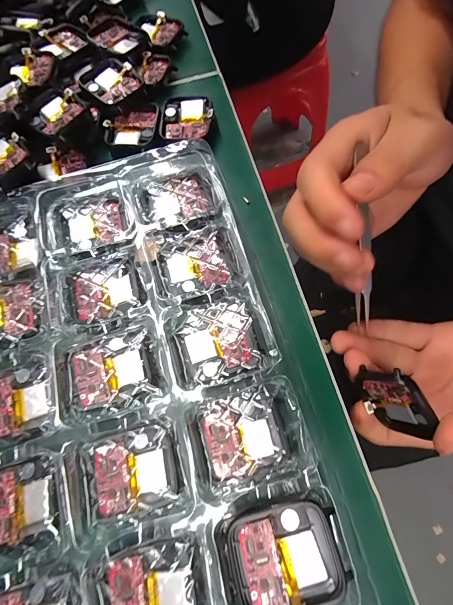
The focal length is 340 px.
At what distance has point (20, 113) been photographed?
0.222 m

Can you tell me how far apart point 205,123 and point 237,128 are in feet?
0.088

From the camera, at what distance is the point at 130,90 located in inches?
9.84

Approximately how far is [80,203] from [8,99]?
0.091 metres

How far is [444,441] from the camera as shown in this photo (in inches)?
6.34

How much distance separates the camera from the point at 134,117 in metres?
0.251

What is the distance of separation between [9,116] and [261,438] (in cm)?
25.1

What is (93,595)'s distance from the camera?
139 mm

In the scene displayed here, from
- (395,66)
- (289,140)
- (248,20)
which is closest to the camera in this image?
(395,66)

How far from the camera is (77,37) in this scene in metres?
0.281

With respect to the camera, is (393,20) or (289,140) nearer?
(393,20)

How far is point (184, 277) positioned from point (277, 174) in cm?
89.3

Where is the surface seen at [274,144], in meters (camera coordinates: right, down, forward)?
(0.173, -0.564, 1.208)

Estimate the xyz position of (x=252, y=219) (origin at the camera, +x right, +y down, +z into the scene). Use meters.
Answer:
(0.017, -0.054, 0.219)

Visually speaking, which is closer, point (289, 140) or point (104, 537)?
point (104, 537)

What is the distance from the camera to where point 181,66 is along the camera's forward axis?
276 mm

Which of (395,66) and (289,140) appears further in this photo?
(289,140)

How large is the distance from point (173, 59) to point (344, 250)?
0.757 feet

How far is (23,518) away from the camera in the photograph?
0.158 metres

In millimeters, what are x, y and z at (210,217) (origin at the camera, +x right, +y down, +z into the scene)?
(-9, -52, 207)

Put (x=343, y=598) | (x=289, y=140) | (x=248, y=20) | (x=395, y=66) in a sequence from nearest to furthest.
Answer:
(x=343, y=598) < (x=395, y=66) < (x=248, y=20) < (x=289, y=140)

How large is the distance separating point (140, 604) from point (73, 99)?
291mm

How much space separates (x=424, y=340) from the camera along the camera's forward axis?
0.226 meters
